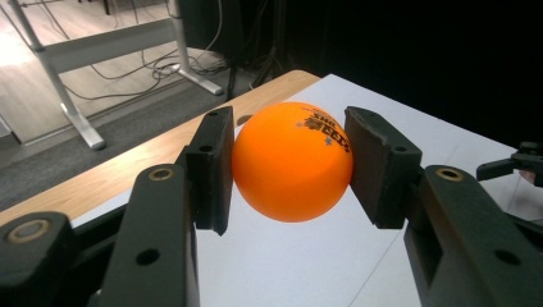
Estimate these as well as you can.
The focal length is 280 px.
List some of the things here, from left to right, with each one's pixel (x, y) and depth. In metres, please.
1. white metal table frame: [55, 59], 1.418 m
2. black cable: [232, 77], 2.045 m
3. black cable: [255, 33], 1.776 m
4. white paper sheet: [334, 259], 0.315 m

